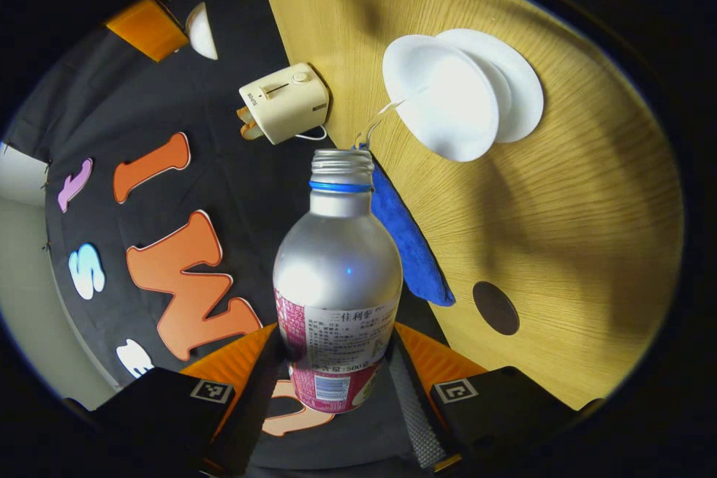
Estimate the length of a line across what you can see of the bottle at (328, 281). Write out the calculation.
Real span ≈ 5.6 cm
Edge pixels: (273, 288), (402, 274)
Apparent span = √((402 − 273)² + (288 − 274)²) = 130 px
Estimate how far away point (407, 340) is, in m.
0.111
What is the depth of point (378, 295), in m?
0.089
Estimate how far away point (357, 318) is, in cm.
8.8
